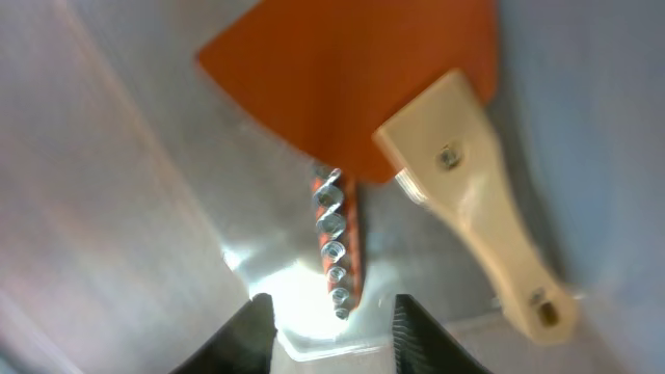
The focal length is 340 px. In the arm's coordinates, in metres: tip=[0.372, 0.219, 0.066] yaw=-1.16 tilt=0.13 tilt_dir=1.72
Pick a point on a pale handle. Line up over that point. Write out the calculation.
Pale handle: pixel (437, 141)
Going straight down, the gripper lands at: (346, 215)
Error right in the image ~ 0.033 m
Error up in the image ~ 0.037 m
Image right, in the arm's axes = (cos(yaw), sin(yaw)) = (cos(-1.16), sin(-1.16)) = (0.399, -0.917)
Image up, in the arm's axes = (-sin(yaw), cos(yaw)) = (0.917, 0.399)
Move = error right * image right + error up * image up = 0.033 * (0.399, -0.917) + 0.037 * (0.917, 0.399) = (0.047, -0.015) m
Goal = tip + move = (0.372, 0.219) + (0.047, -0.015) = (0.419, 0.204) m
Distance to move = sqrt(0.047**2 + (-0.015)**2) = 0.049 m
Lined up already (within 0.02 m)? 0.049 >= 0.02, so no
